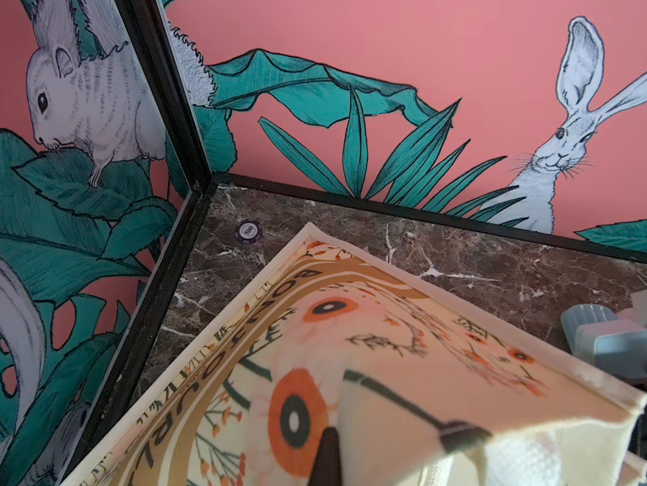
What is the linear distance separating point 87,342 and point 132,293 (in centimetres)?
8.9

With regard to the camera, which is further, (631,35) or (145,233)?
(145,233)

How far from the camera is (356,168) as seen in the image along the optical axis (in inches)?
21.32

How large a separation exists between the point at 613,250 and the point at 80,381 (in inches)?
31.59

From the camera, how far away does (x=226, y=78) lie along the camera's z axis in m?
0.460

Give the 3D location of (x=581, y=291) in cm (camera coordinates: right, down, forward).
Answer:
(39.8, 7.0, 49.8)

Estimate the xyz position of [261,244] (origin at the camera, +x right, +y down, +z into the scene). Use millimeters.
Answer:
(-90, 2, 515)

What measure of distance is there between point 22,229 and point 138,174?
0.558 feet

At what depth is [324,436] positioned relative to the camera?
0.269ft

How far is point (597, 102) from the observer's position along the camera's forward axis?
39.1 centimetres

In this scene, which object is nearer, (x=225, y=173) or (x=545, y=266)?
(x=545, y=266)

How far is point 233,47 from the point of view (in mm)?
425

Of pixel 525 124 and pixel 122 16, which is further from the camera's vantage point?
pixel 525 124

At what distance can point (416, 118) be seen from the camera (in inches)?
17.84

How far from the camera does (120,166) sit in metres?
0.425

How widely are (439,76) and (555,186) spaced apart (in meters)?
0.256

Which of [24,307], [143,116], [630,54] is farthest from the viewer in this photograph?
[143,116]

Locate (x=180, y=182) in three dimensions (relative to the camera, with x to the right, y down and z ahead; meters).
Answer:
(-0.234, -0.094, 0.584)

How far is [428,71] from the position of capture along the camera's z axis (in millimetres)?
401

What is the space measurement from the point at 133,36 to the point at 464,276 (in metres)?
0.510

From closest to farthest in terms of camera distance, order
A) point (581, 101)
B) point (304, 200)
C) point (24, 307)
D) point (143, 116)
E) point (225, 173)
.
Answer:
point (24, 307), point (581, 101), point (143, 116), point (304, 200), point (225, 173)

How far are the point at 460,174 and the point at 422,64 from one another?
7.08 inches

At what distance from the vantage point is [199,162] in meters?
0.564
